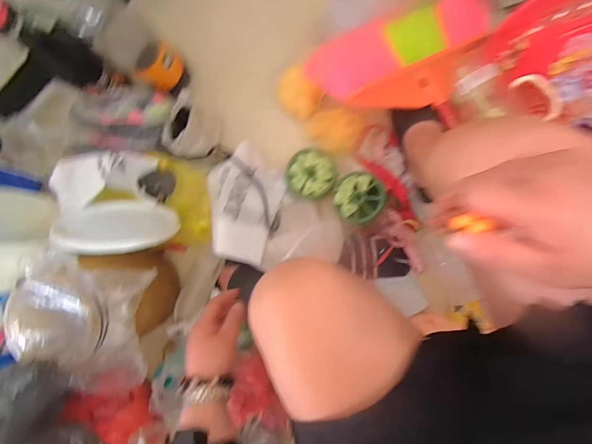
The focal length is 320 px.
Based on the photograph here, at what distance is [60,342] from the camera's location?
50.6 cm

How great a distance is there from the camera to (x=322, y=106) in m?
0.687

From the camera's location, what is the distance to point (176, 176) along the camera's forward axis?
0.673 meters

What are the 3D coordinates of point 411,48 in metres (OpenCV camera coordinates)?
(0.215, -0.322, 0.602)

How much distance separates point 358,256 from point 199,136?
1.372ft

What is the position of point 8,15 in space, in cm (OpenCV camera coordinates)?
(-46.6, -33.5, 52.4)

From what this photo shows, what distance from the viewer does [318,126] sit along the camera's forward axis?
0.707 meters

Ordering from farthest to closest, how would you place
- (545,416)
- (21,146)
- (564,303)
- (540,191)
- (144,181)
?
(21,146)
(144,181)
(545,416)
(564,303)
(540,191)

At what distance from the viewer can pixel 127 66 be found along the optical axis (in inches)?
25.86

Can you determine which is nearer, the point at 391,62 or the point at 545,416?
the point at 545,416

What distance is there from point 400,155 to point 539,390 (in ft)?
1.477

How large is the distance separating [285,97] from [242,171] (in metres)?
0.180

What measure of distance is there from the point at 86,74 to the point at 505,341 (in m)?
0.871

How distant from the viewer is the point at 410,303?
2.249 feet

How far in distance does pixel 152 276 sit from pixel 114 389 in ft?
0.942

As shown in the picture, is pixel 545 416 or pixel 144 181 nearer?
pixel 545 416

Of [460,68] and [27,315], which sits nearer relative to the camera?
[27,315]

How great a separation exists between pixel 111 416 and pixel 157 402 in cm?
12.3

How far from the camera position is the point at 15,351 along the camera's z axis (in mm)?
514

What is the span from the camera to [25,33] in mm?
570

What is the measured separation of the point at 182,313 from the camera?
714 mm

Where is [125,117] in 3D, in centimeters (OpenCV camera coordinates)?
(-36.0, -22.2, 68.6)

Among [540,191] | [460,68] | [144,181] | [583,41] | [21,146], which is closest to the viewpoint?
[540,191]
